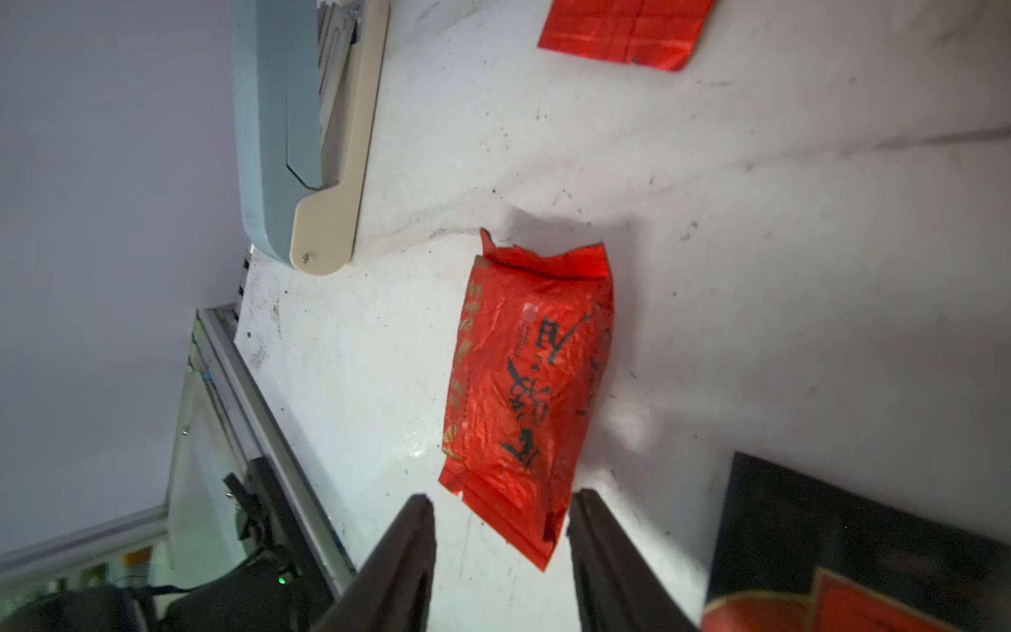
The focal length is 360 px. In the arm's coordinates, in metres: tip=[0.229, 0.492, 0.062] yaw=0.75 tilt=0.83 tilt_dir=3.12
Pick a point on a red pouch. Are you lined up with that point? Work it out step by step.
Red pouch: pixel (533, 383)
Going straight down, the gripper lands at: (540, 487)
Gap right in the image ~ 0.000 m
Gap up in the image ~ 0.030 m
Image right, in the arm's axes = (cos(yaw), sin(yaw)) = (cos(0.75), sin(0.75)) = (0.732, 0.682)
Image up, in the arm's axes = (-sin(yaw), cos(yaw)) = (-0.682, 0.732)
Move = gap right * image right + gap up * image up = 0.000 * (0.732, 0.682) + 0.030 * (-0.682, 0.732) = (-0.020, 0.022) m
Goal = tip + move = (0.229, 0.492) + (-0.020, 0.022) = (0.209, 0.514) m
Length of the move = sqrt((-0.020)**2 + 0.022**2) = 0.030 m
Lined up (within 0.02 m)? 0.030 >= 0.02, so no
